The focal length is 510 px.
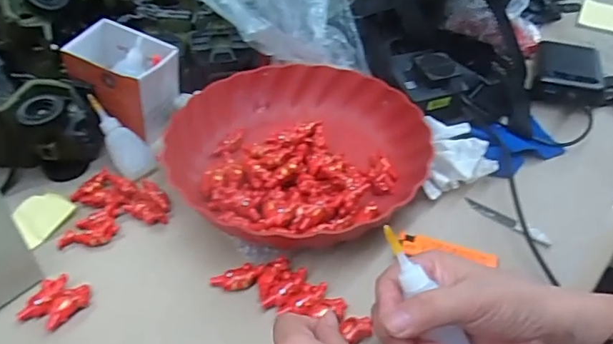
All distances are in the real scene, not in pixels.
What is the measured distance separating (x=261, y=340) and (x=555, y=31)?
2.220ft

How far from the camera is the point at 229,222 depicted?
0.44m

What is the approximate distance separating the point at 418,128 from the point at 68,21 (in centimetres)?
46.3

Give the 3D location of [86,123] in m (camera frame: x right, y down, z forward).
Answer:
(-0.216, -0.047, 0.493)

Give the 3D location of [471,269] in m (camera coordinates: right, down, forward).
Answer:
(0.107, 0.063, 0.336)

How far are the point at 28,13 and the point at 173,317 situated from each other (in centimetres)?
36.8

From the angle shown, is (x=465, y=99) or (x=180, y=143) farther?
(x=465, y=99)

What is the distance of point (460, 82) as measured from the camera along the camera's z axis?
21.83 inches

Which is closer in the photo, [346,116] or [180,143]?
[180,143]

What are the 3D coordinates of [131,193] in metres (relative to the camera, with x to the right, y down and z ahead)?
(-0.168, 0.021, 0.484)

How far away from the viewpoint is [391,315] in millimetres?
302

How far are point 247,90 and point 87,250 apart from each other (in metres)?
0.24

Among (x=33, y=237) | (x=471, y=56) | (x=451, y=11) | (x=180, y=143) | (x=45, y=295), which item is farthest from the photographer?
(x=451, y=11)

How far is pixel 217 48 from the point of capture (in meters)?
0.58

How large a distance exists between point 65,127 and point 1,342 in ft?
0.67

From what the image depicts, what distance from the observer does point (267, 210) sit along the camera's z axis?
0.44m

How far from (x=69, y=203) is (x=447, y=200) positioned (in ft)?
1.18

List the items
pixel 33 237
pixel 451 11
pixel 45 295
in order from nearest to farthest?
pixel 45 295 → pixel 33 237 → pixel 451 11

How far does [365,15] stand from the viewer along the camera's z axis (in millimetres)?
613

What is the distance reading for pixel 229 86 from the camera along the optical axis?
555mm

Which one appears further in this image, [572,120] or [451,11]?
[451,11]

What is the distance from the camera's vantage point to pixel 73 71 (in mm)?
500

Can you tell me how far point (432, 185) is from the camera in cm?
48.0
